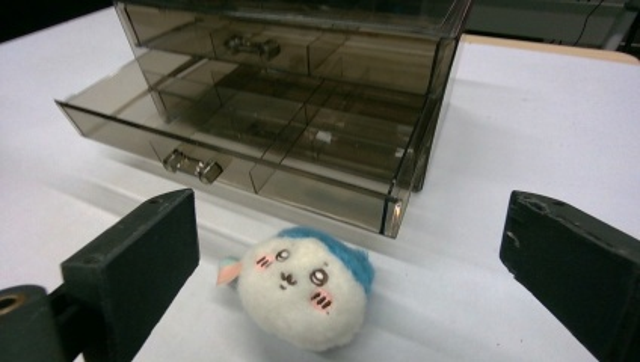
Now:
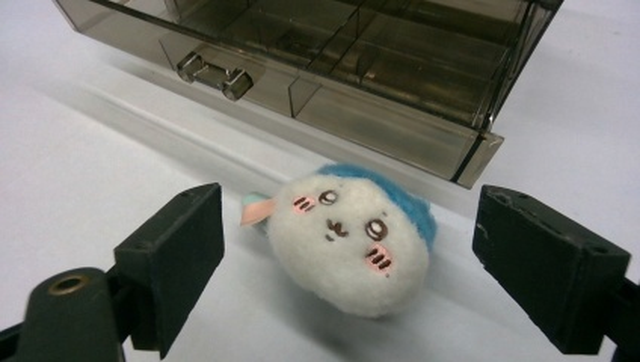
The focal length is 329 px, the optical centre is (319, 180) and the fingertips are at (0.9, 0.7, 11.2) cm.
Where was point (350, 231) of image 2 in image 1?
[298, 280]
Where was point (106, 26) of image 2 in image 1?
[106, 131]
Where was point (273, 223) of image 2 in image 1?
[241, 280]
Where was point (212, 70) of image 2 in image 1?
[190, 161]
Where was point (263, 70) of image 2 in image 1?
[230, 158]
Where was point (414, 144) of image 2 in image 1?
[350, 206]
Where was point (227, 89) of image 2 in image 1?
[202, 176]
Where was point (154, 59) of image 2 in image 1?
[146, 154]
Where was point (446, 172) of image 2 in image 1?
[375, 227]
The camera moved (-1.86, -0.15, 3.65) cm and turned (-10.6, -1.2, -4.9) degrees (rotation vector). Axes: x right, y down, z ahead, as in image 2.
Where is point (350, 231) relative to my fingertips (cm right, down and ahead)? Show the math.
Same point in image 1: (298, 280)
Lens distortion: small
With the camera's turn undone = (298, 280) rotated by (10.6, 1.2, 4.9) degrees = (300, 215)
Disparity in x = 300 - 350 = -50 px
Pixels from centre = 300 - 319 = -19 px
Depth = (focal length * move right - pixels from centre * move ahead) / disparity = (329 * (-1.86) - (-19) * 3.65) / (-50) = (-611.94 - (-69.35)) / (-50) = -542.59 / (-50) = 10.9 cm
Right of the camera = (x - centre x) * depth / focal length = (350 - 319) * 10.9 / 329 = 1.0 cm
Down from the camera = (y - centre y) * depth / focal length = (231 - 180) * 10.9 / 329 = 1.7 cm
Offset = (right, down, depth) - fingertips = (1.0, 1.7, 10.9) - (0.9, 0.7, 11.2) = (0.1, 1.0, -0.3) cm
Would closing now pinch that exact spot? yes
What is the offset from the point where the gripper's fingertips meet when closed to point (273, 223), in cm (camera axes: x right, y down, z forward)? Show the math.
Same point in image 1: (241, 280)
Lens distortion: small
With the camera's turn undone = (241, 280) rotated by (10.6, 1.2, 4.9) degrees = (246, 210)
Disparity in x = 246 - 273 = -27 px
Pixels from centre = 246 - 319 = -73 px
Depth = (focal length * move right - pixels from centre * move ahead) / disparity = (329 * (-1.86) - (-73) * 3.65) / (-27) = (-611.94 - (-266.45)) / (-27) = -345.49 / (-27) = 12.8 cm
Right of the camera = (x - centre x) * depth / focal length = (273 - 319) * 12.8 / 329 = -1.8 cm
Down from the camera = (y - centre y) * depth / focal length = (223 - 180) * 12.8 / 329 = 1.7 cm
Offset = (right, down, depth) - fingertips = (-1.8, 1.7, 12.8) - (0.9, 0.7, 11.2) = (-2.7, 1.0, 1.6) cm
Would closing now pinch that exact spot? maybe
